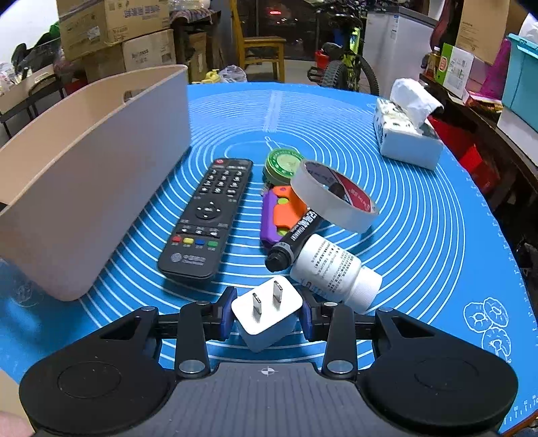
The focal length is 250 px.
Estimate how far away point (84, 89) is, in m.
0.26
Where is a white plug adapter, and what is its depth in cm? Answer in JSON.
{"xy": [267, 314], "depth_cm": 11.1}
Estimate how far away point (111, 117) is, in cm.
14.9
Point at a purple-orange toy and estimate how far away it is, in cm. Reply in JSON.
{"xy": [278, 215], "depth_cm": 21.4}
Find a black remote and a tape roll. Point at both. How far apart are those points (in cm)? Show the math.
Black remote: pixel (208, 215), depth ≈ 21.0 cm
Tape roll: pixel (332, 198), depth ≈ 18.6 cm
Gap in the image plane ≈ 10.0 cm
Depth gap = 21.0 − 18.6 = 2.4 cm
Total distance = √(gap in the image plane² + depth gap²) = √(10.0² + 2.4²) = 10.3 cm
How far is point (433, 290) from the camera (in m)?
0.18
